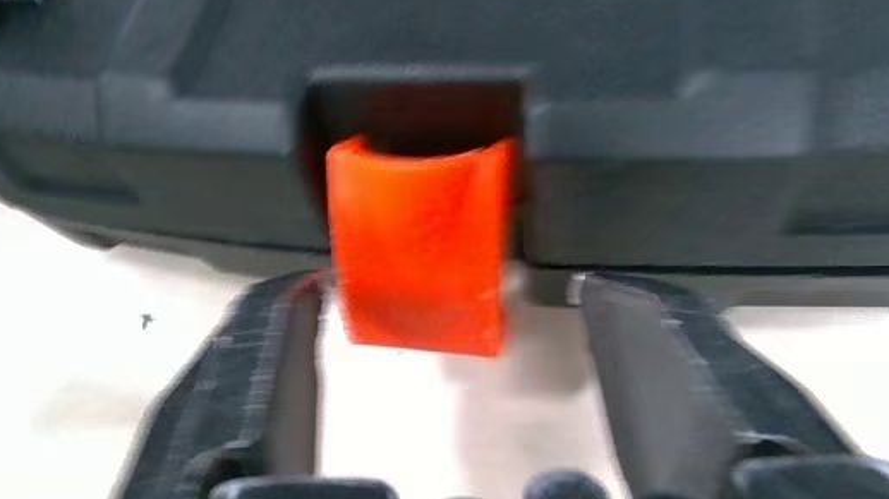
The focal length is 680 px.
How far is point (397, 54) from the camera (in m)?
0.101
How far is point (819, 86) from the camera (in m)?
0.086
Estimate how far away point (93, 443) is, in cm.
15.3
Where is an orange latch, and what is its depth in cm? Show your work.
Position in the image: (419, 223)
Endpoints: (331, 239), (506, 248)
Span in pixels = sqrt((506 - 331)^2 + (248 - 239)^2) = 175 px
Real span: about 2.6 cm
Distance from the camera = focal length * real span / span in pixels = 680 * 2.6 / 175 = 10.1 cm
